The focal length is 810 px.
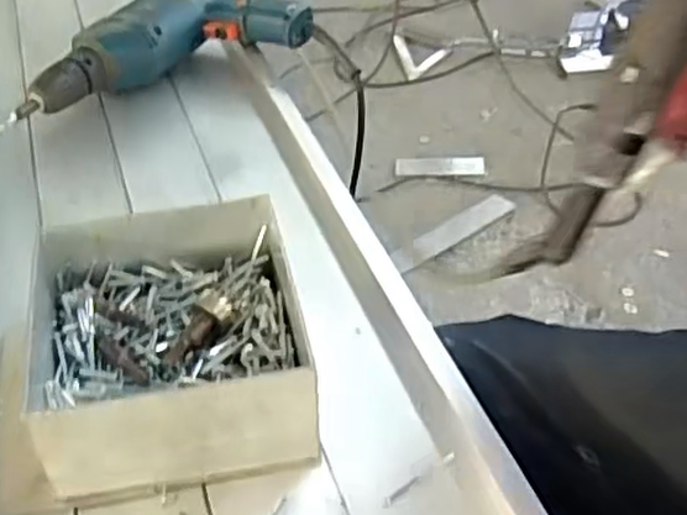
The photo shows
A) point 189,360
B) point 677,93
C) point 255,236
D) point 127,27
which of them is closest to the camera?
point 677,93

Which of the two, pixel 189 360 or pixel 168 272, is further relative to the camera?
pixel 168 272

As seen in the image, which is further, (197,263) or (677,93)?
(197,263)

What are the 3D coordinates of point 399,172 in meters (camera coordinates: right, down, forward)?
(0.100, -0.159, 1.549)

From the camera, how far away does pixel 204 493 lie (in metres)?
0.435

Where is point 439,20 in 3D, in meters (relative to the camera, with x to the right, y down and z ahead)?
(0.226, -0.579, 2.050)

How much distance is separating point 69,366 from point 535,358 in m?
0.294

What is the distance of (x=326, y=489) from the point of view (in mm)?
443

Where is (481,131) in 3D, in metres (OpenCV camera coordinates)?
(0.268, -0.250, 1.676)

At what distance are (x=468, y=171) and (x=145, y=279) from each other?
1.112m

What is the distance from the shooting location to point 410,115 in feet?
5.598

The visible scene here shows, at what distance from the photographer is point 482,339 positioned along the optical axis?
0.562 m

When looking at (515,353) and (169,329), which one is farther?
(515,353)

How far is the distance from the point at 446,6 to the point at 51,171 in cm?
157.8

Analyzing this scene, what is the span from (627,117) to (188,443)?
0.279 m

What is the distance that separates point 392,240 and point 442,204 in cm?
13.8

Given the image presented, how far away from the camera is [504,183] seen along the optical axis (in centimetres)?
152.4

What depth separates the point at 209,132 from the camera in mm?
715

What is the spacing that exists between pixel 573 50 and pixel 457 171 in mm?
530

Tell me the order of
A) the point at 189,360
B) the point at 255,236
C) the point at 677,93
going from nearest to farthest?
1. the point at 677,93
2. the point at 189,360
3. the point at 255,236

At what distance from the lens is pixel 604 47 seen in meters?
1.902

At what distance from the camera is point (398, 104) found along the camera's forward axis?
1.741 meters

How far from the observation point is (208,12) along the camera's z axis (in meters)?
0.784
